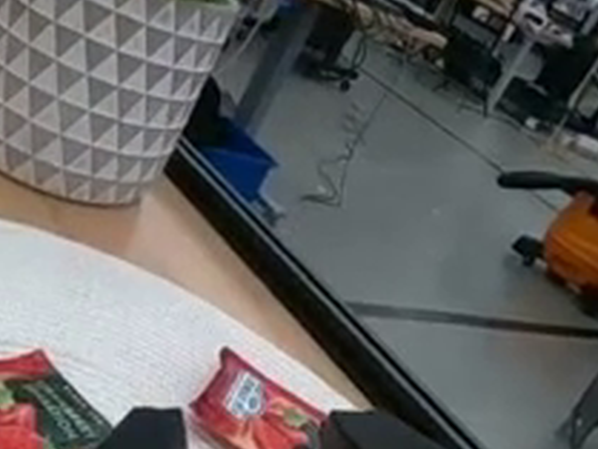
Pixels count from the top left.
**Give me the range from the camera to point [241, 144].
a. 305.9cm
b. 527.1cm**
a.

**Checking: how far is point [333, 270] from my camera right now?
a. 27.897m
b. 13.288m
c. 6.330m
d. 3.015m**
d.

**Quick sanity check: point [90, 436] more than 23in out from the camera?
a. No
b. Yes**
a.

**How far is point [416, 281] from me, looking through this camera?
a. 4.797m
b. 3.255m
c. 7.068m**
b.

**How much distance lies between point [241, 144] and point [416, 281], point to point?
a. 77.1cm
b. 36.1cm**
a.

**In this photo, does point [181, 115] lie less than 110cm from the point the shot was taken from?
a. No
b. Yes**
b.

